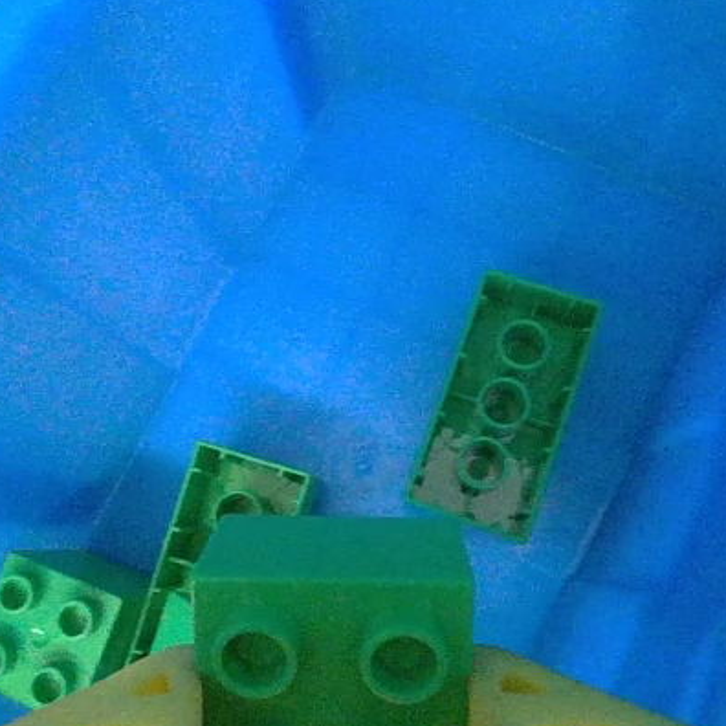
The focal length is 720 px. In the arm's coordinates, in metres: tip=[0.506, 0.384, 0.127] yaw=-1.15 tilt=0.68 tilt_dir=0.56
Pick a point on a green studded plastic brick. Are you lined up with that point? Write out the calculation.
Green studded plastic brick: at (495, 435)
Going straight down, the gripper lands at: (339, 690)
Error right in the image: about 0.032 m
Error up in the image: about 0.049 m
Image right, in the arm's axes = (cos(yaw), sin(yaw)) = (cos(-1.15), sin(-1.15)) = (0.408, -0.913)
Image up, in the arm's axes = (-sin(yaw), cos(yaw)) = (0.913, 0.408)
Move = error right * image right + error up * image up = 0.032 * (0.408, -0.913) + 0.049 * (0.913, 0.408) = (0.058, -0.009) m
Goal = tip + move = (0.506, 0.384) + (0.058, -0.009) = (0.564, 0.375) m
Distance to move = sqrt(0.058^2 + (-0.009)^2) = 0.059 m
Lined up (within 0.02 m)? 0.059 >= 0.02, so no
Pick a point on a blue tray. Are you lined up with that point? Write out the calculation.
Blue tray: at (186, 209)
Going straight down, the gripper lands at: (339, 690)
Error right in the image: about -0.044 m
Error up in the image: about 0.106 m
Image right, in the arm's axes = (cos(yaw), sin(yaw)) = (cos(-1.15), sin(-1.15)) = (0.408, -0.913)
Image up, in the arm's axes = (-sin(yaw), cos(yaw)) = (0.913, 0.408)
Move = error right * image right + error up * image up = -0.044 * (0.408, -0.913) + 0.106 * (0.913, 0.408) = (0.079, 0.083) m
Goal = tip + move = (0.506, 0.384) + (0.079, 0.083) = (0.585, 0.467) m
Distance to move = sqrt(0.079^2 + 0.083^2) = 0.115 m
Lined up (within 0.02 m)? 0.115 >= 0.02, so no
